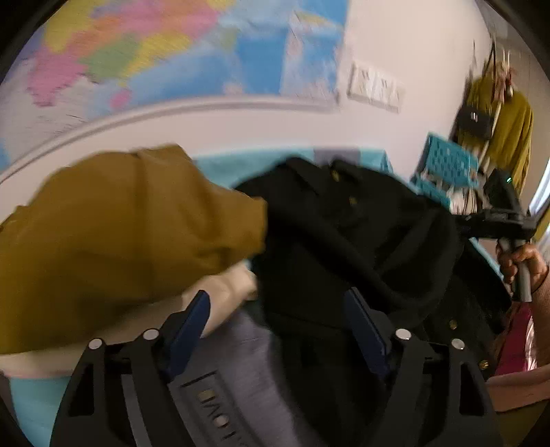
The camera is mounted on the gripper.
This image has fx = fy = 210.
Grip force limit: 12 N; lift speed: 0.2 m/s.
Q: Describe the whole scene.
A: A dark garment lies in a rumpled heap on a light teal surface, with a mustard-brown fabric item on the left and grey fabric with pale lettering near the bottom. Behind it is a pale wall with a colourful map and a white panel, and more items hang at the far right. A hand holding a black device reaches in from the right, and black gripper parts show along the bottom edge.
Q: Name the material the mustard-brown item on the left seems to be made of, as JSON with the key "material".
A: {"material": "fabric"}
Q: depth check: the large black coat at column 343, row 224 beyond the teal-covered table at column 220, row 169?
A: Nope.
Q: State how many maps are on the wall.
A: There is one map on the wall.
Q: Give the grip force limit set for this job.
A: 12 N
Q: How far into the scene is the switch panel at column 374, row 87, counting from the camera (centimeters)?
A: 41.4
